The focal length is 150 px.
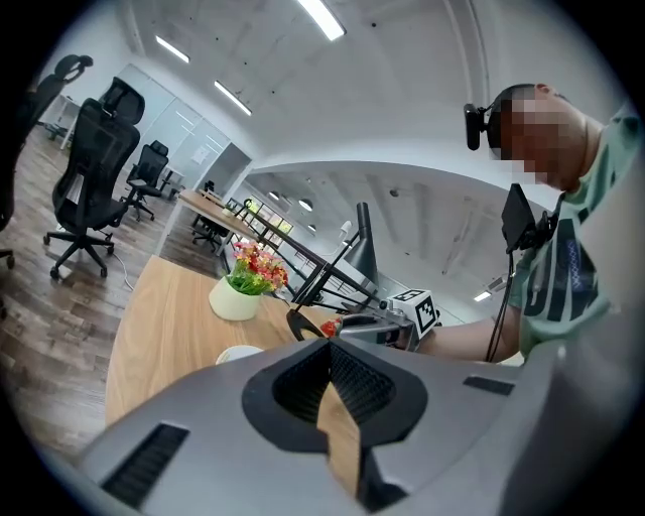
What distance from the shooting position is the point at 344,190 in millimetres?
5205

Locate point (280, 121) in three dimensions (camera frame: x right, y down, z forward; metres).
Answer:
(-1.237, -3.783, 3.197)

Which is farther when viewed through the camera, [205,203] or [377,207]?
[377,207]

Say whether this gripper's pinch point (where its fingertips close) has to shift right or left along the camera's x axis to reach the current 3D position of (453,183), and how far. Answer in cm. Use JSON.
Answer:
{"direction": "right", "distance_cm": 105.5}

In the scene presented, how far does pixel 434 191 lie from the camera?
8.676 ft

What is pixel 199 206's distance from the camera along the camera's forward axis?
1201 mm

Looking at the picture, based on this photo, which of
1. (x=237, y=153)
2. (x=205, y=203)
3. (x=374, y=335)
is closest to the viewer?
(x=374, y=335)

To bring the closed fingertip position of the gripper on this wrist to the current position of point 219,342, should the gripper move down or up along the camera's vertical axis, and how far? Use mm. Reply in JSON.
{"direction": "down", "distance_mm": 108}

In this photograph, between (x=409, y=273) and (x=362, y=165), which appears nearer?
(x=362, y=165)

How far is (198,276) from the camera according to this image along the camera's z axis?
36.8 cm

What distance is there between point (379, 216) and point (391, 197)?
1330 millimetres

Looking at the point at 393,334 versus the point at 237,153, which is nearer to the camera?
the point at 393,334

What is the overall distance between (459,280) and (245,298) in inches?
260.95

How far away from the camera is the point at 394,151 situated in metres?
1.324

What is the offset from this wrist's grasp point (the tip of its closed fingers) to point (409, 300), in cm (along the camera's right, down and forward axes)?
(14.3, 2.1, 14.1)

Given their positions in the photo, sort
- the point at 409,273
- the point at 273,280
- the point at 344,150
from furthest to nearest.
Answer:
the point at 409,273, the point at 344,150, the point at 273,280

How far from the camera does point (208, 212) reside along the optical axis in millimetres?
1284

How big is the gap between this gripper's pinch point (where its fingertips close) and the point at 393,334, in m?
0.168

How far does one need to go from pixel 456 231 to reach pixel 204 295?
444.1 cm

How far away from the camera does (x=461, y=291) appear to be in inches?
179.15

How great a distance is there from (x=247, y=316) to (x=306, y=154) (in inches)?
113.52

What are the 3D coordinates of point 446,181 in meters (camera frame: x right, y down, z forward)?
(1.025, -0.666, 1.008)

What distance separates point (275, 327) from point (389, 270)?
21.311ft

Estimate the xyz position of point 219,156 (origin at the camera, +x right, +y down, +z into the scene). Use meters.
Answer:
(-3.166, -3.070, 3.441)

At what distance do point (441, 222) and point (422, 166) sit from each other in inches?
115.32

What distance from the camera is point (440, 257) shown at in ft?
14.556

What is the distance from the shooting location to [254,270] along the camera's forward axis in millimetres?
314
